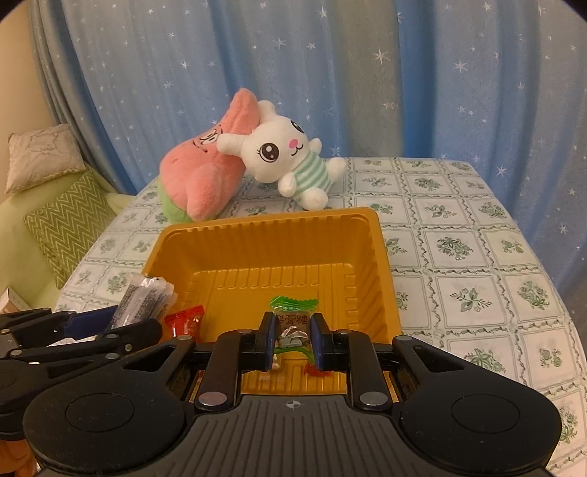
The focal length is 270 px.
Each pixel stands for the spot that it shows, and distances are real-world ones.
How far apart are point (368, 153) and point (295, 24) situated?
357mm

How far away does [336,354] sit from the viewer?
0.296 ft

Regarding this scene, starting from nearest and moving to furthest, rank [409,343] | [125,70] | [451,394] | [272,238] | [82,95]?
[451,394] < [409,343] < [272,238] < [125,70] < [82,95]

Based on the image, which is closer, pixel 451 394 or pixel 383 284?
pixel 451 394

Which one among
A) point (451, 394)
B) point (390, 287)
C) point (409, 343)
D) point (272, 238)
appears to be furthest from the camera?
point (272, 238)

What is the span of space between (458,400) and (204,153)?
1.388 feet

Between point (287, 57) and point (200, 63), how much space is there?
0.878 ft

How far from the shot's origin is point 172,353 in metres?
0.077

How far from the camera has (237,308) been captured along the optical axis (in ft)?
1.021

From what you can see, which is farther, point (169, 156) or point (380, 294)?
point (169, 156)

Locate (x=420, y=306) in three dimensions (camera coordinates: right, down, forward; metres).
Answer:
(0.142, 0.058, 0.278)

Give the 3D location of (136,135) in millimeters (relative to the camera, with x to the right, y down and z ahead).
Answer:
(-641, -484, 916)

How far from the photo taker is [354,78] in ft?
1.534

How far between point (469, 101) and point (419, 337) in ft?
1.709

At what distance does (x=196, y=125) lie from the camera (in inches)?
29.74

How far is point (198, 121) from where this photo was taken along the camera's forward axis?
745 millimetres

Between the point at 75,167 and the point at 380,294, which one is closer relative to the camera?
the point at 380,294

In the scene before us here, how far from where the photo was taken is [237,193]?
1.660 feet

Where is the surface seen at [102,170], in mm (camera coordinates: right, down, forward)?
(-935, -410, 1062)

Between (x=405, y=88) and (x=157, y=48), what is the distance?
0.713 metres

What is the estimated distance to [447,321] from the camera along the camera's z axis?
25.8 centimetres

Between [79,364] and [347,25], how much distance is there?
2.012 feet

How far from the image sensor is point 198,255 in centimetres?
34.7
